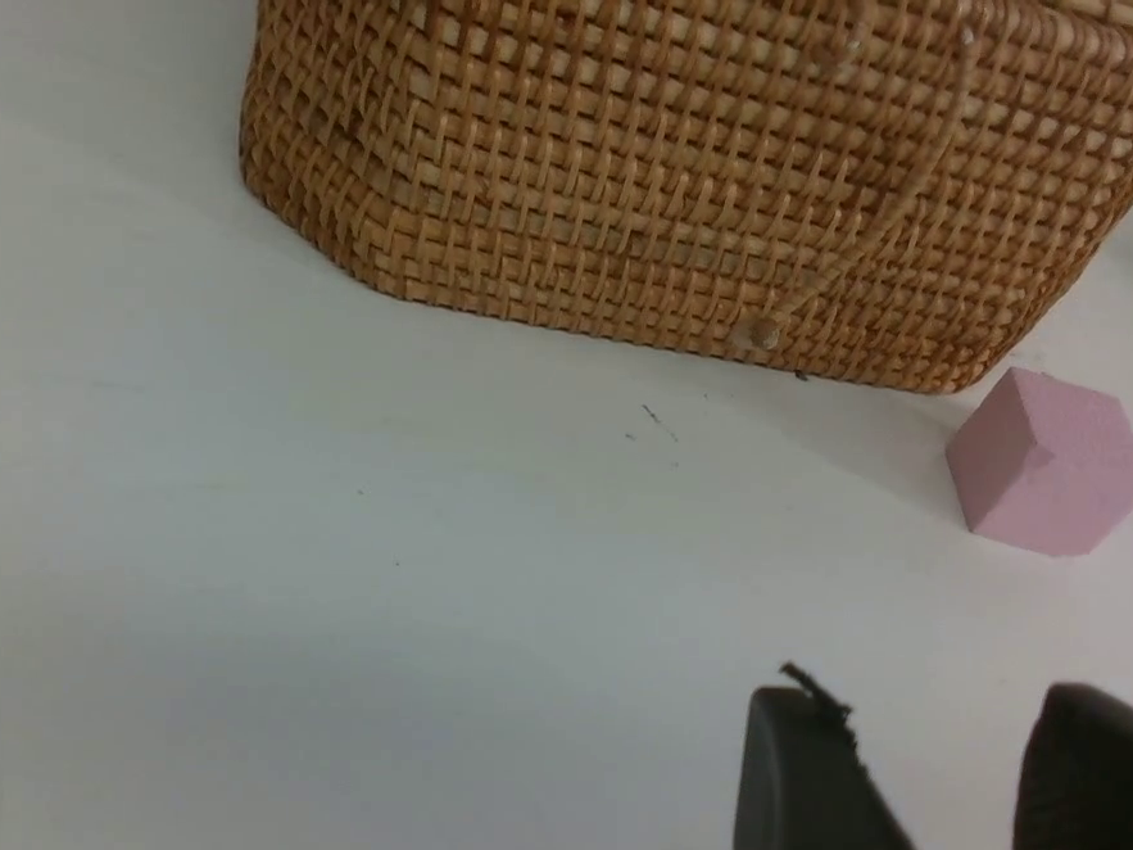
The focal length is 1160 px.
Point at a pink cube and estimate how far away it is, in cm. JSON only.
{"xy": [1048, 462], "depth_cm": 30.9}
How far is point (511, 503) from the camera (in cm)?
28.3
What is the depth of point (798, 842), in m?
0.084
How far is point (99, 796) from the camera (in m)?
0.204
